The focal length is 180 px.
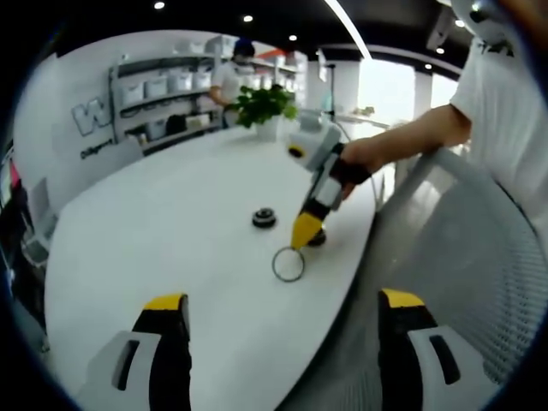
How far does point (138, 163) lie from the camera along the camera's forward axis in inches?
30.12

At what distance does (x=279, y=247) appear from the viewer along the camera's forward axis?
0.277 m

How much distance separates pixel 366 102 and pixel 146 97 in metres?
4.861

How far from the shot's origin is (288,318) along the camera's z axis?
180 mm

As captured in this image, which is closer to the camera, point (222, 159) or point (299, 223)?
point (299, 223)

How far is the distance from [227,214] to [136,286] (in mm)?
220

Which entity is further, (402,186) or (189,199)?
(189,199)

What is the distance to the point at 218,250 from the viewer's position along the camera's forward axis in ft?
0.884

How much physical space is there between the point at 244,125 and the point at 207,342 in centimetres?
91.9

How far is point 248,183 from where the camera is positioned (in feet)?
1.512

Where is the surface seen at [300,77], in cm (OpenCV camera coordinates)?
(54.1, -339.5, 371.9)

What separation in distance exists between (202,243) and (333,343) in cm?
24.3

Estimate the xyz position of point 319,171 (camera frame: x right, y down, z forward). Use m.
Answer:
(0.060, -0.059, 0.264)

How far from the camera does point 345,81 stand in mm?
3887

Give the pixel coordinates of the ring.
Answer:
(288, 265)

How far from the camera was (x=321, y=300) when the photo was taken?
0.197 metres

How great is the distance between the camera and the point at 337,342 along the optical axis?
0.511 ft

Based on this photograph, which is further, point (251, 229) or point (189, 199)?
point (189, 199)
